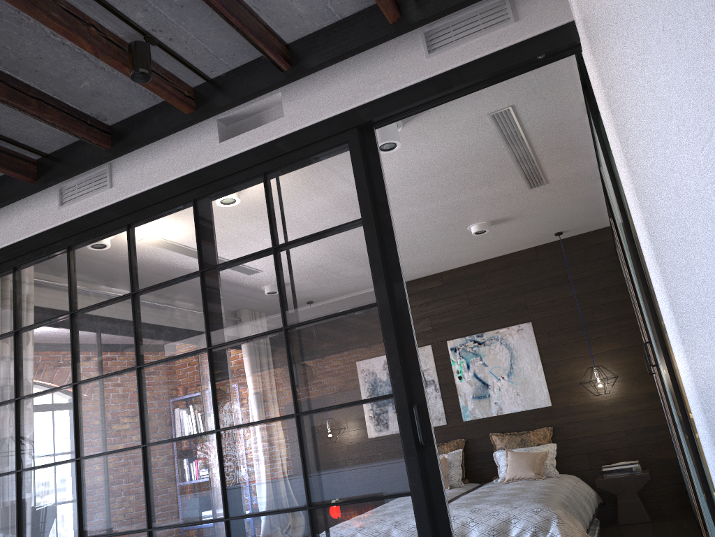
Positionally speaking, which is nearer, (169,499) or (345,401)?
(345,401)

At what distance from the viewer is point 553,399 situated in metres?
6.19

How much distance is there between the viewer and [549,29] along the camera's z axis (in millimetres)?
2442

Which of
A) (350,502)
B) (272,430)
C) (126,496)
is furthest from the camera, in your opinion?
(126,496)

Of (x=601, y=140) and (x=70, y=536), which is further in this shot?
(x=70, y=536)

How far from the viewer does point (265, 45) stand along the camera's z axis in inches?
98.0

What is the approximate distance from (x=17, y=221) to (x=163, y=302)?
1216mm

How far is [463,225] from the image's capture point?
5482 millimetres

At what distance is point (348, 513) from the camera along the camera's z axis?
2452mm

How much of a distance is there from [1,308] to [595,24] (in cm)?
339

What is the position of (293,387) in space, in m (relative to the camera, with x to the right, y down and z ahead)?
(-0.27, 0.49, 2.65)

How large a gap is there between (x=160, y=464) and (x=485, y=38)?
2.37m

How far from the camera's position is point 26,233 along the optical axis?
3512 mm

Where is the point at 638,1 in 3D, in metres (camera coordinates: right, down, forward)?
(0.38, -0.37, 0.84)

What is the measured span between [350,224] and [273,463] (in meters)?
1.07

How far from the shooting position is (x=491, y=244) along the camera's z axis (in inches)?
244

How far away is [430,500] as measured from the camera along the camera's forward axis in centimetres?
236

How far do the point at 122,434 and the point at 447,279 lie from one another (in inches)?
177

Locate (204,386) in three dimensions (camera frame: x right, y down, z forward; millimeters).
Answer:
(-702, 523, 2851)

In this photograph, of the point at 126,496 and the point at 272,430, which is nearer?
the point at 272,430

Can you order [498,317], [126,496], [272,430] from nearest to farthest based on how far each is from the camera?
[272,430]
[126,496]
[498,317]

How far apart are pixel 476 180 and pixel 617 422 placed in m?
2.99

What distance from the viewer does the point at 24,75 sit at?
2606 mm
